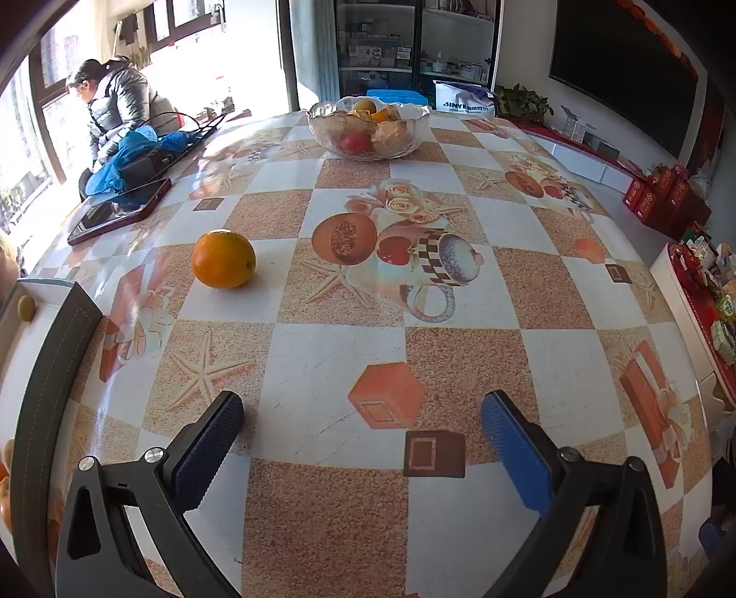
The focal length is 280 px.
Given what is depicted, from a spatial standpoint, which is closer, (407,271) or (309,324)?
(309,324)

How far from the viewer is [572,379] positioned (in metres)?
0.115

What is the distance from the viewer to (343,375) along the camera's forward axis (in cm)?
12.0

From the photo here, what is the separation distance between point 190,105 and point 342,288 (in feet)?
4.013

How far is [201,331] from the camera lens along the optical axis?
13.3cm

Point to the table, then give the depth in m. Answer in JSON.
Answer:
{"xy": [322, 359], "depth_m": 0.125}

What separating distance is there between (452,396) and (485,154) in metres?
0.291

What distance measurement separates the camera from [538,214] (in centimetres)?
19.9

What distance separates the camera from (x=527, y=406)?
10.9 cm

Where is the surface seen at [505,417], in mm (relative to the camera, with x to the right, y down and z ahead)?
(51, 36, 86)

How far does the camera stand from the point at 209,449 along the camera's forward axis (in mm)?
77

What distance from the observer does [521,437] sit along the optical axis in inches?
2.88

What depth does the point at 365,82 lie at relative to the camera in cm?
124.0

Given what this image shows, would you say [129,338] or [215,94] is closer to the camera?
[129,338]

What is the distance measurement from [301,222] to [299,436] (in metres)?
0.138

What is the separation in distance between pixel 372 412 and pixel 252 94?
1357 millimetres

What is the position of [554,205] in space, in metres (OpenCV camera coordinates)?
(0.184, -0.103, 0.208)

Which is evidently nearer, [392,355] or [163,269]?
[392,355]
